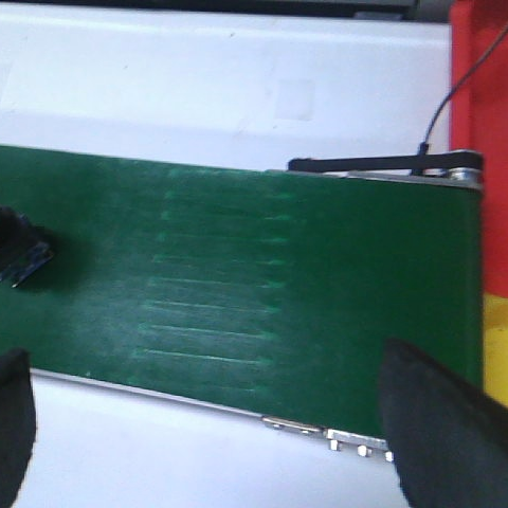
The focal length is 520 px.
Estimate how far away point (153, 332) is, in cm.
30.0
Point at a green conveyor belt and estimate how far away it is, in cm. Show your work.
Pixel: (246, 290)
Opposite edges: (161, 390), (182, 166)
Apparent size = √((182 − 161)² + (390 − 166)²) = 225 px
Actual size ≈ 14.0 cm
Depth = focal length × actual size ÷ apparent size = 520 × 14.0 ÷ 225 = 32.4 cm
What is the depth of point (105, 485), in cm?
34.0
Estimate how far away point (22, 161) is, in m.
0.356
